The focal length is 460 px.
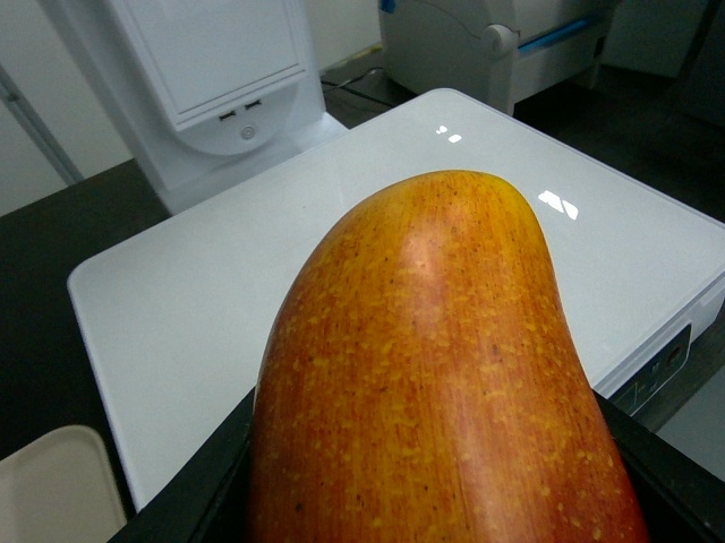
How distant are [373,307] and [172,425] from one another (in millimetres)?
206

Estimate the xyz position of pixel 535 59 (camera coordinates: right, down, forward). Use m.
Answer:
(0.164, -0.226, 0.461)

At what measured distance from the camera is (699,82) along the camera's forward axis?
1.563 ft

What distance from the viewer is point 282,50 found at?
0.361 meters

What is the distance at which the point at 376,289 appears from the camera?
6.9cm

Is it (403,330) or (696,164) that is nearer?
(403,330)

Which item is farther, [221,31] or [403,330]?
[221,31]

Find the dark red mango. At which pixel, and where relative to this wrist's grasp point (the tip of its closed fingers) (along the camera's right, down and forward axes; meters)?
(437, 384), offset (0.000, -0.009, -0.038)

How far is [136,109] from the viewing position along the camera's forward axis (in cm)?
35.5

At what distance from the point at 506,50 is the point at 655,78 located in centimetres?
25.5

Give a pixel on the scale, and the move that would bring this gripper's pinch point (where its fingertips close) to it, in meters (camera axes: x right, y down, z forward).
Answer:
[210,306], offset (-0.110, -0.007, 0.183)

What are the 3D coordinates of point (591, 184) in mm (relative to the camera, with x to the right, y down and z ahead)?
(154, -68, 321)

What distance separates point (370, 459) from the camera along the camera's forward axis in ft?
0.193

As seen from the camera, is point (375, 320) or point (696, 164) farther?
point (696, 164)

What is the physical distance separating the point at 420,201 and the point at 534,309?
26mm

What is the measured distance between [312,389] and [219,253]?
0.270 m

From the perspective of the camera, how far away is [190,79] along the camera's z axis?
333mm

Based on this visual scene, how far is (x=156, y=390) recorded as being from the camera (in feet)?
0.810

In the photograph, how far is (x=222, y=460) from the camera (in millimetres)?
71
